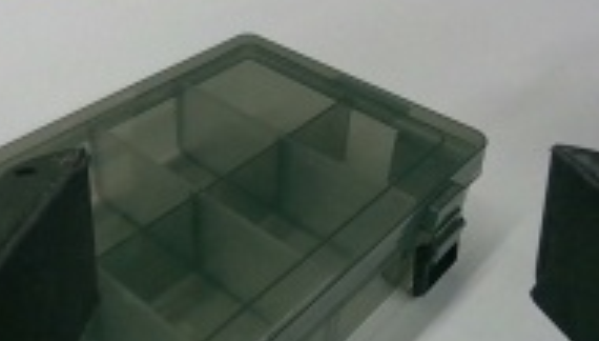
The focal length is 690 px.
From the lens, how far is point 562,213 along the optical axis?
97mm

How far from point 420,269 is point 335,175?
48mm

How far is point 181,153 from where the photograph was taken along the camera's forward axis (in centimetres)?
32.9

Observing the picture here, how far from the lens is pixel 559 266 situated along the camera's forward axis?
0.098 meters

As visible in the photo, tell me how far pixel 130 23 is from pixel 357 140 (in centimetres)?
20.3

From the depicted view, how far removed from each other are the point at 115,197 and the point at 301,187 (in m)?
0.080

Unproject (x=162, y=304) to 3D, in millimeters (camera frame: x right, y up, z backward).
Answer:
(-52, -50, -258)

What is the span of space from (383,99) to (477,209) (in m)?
0.067

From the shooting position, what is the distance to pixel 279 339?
0.658 feet

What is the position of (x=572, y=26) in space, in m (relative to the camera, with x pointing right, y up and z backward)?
(0.188, 0.100, -0.478)

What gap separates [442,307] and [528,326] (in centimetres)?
3.2

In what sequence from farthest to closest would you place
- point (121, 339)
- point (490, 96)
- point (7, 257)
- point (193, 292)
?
point (490, 96) → point (193, 292) → point (121, 339) → point (7, 257)

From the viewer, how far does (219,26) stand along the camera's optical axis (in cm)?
44.8

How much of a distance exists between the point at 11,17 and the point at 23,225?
1.354 ft

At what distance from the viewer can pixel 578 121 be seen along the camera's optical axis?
0.381 metres

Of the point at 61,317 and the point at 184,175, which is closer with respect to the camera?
the point at 61,317

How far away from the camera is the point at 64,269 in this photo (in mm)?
85

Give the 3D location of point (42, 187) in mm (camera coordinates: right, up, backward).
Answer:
(-31, -2, -82)

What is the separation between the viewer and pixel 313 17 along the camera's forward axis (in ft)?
1.536

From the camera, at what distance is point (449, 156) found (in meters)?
0.289

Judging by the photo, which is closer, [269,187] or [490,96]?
[269,187]

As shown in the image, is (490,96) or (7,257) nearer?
(7,257)

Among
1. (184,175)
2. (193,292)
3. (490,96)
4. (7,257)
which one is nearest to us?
(7,257)
